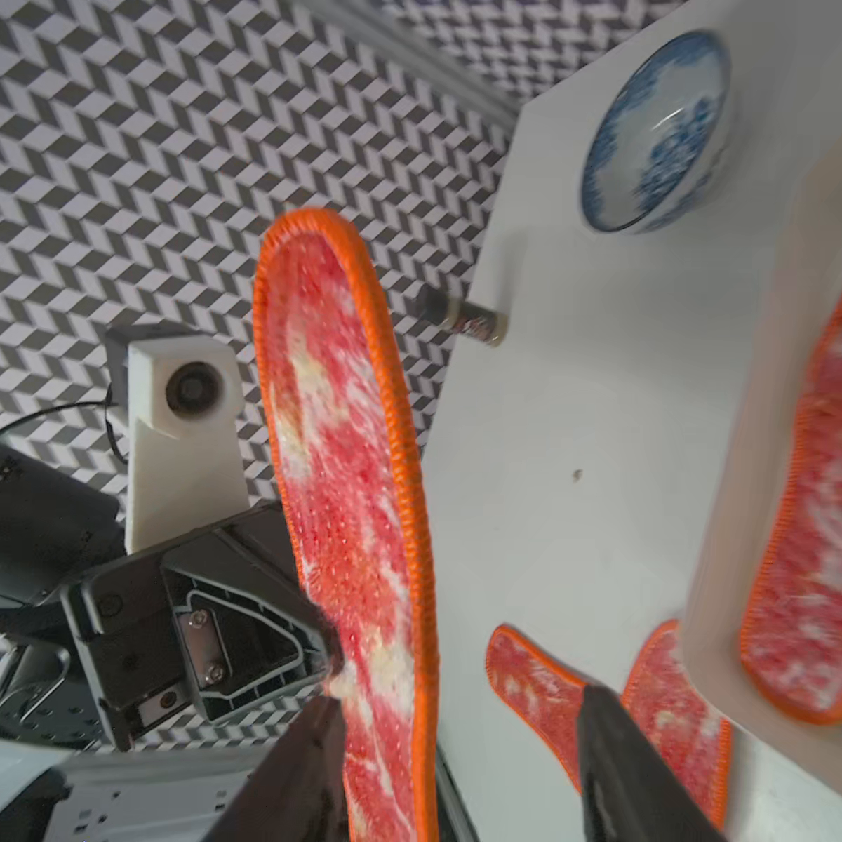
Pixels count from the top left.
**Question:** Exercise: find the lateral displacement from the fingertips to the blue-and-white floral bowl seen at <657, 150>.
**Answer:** That's 172 millimeters to the right.

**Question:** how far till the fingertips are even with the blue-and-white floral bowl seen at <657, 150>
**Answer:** The blue-and-white floral bowl seen at <657, 150>: 347 millimeters.

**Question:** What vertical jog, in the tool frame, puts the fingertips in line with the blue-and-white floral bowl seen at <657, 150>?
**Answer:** It's 112 millimeters up in the gripper's frame.

